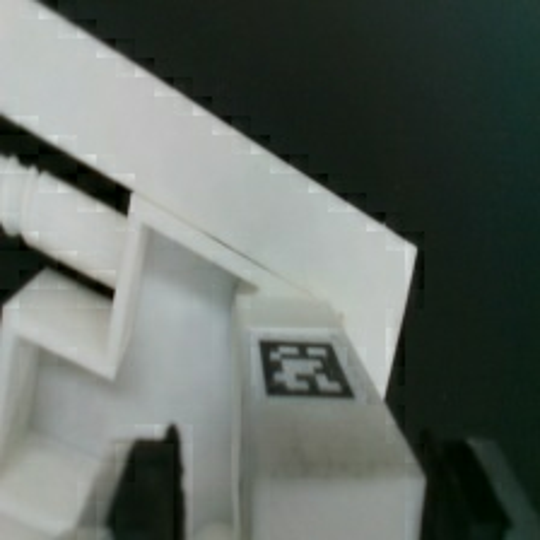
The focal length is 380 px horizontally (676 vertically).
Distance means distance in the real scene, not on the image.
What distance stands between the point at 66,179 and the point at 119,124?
0.038 m

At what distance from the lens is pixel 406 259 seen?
0.132 m

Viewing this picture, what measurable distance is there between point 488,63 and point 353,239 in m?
0.079

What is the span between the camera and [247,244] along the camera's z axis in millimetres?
123

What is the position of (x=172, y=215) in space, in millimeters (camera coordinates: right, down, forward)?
(-32, -9, 119)

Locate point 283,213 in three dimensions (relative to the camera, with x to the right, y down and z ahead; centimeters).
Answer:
(0.3, -1.0, 12.3)

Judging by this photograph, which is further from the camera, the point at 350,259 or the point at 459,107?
the point at 459,107

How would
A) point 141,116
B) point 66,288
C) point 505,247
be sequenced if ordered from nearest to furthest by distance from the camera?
point 141,116
point 66,288
point 505,247

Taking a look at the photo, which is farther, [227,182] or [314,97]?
[314,97]

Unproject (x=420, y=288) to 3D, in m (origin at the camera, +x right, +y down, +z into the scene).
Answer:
(0.063, 0.005, 0.164)

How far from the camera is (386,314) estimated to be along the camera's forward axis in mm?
133

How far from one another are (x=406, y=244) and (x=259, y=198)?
52 mm

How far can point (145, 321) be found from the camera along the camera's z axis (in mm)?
148

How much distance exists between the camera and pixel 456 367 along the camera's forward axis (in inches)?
6.75

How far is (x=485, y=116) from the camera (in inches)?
6.23

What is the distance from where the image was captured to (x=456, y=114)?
0.156m

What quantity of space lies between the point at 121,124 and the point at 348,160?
0.277 feet

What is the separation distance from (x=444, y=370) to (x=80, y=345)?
0.147m

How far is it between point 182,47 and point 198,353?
0.066 m

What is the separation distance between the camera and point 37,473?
0.127 metres

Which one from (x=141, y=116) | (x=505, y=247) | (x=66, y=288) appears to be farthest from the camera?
(x=505, y=247)

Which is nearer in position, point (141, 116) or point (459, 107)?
point (141, 116)

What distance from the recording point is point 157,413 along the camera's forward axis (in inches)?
6.02
